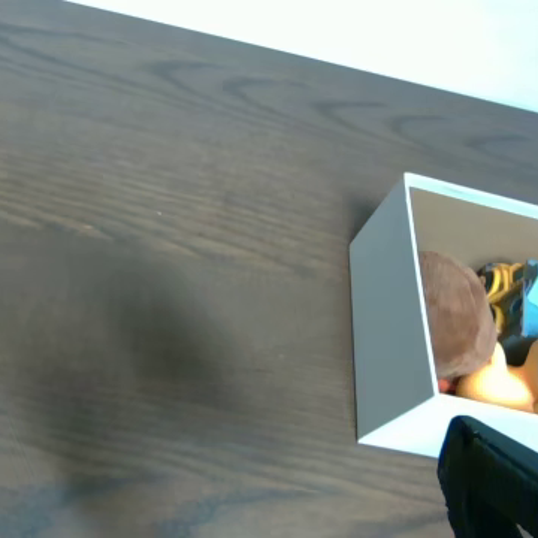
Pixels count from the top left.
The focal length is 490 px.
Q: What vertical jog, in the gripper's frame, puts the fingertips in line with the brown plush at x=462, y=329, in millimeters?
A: 114 millimeters down.
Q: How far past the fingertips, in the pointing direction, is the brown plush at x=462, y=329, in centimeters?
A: Approximately 22 centimeters.
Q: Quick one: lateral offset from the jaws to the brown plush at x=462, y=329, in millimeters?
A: 183 millimeters right.
